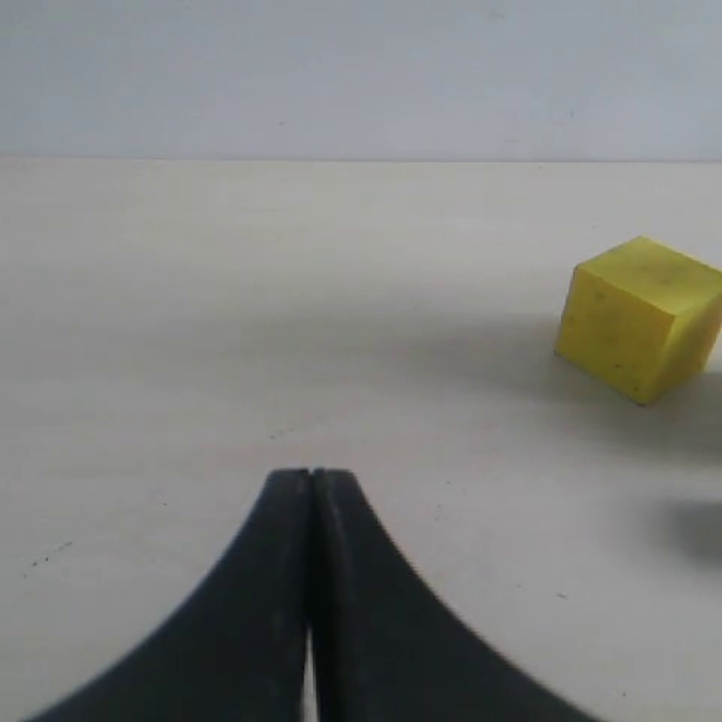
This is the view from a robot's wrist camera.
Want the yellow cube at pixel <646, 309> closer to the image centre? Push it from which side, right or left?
right
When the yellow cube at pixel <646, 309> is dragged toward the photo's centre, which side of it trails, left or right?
right
